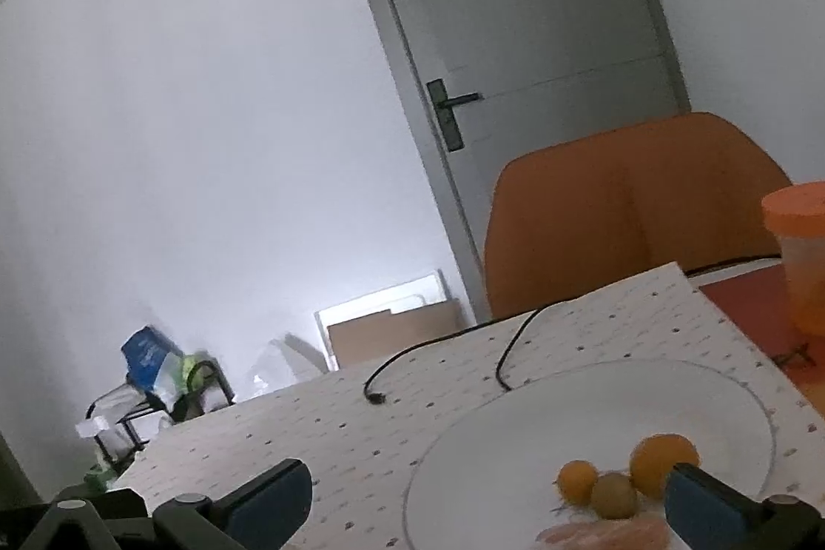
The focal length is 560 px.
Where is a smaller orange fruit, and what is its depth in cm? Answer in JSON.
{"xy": [577, 483], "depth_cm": 29.2}
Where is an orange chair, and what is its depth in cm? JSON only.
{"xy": [625, 200], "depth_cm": 76.7}
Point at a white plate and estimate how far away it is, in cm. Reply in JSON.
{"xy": [618, 392], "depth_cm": 35.6}
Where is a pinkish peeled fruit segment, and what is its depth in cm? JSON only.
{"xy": [599, 544], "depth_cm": 24.1}
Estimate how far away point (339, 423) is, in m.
0.501
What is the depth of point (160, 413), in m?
1.837
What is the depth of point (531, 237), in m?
0.742
